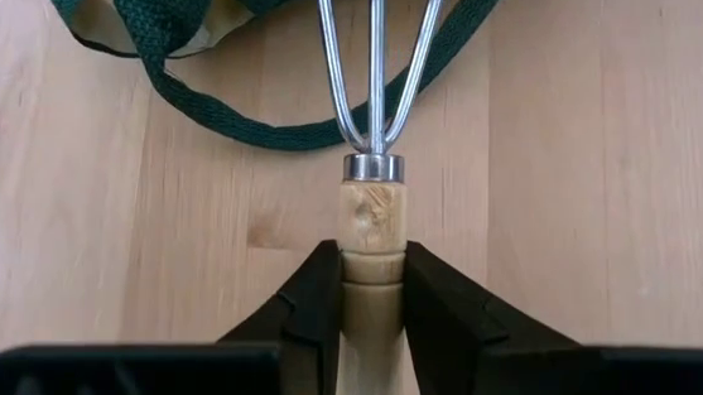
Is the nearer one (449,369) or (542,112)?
(449,369)

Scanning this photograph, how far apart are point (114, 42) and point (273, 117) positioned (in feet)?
0.199

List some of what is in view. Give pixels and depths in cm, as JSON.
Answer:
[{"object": "wooden-handled rake", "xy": [372, 206], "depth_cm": 9.8}]

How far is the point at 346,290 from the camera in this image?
9.6 centimetres

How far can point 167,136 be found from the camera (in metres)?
0.163

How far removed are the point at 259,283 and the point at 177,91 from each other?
0.075m

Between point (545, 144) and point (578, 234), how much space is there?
0.037 metres

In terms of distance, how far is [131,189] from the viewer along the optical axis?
16.0 cm

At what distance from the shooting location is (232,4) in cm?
14.2

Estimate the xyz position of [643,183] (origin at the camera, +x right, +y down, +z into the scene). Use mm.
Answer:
(114, -5, 164)

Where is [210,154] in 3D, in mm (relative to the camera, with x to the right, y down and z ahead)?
(-57, -17, 162)

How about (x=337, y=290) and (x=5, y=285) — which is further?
(x=5, y=285)

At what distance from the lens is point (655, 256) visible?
0.160 metres

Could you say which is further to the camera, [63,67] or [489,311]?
[63,67]

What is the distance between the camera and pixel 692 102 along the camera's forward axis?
0.168m

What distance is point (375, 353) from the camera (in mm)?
95

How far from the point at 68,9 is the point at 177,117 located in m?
0.055

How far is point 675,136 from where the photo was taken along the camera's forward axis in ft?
0.545
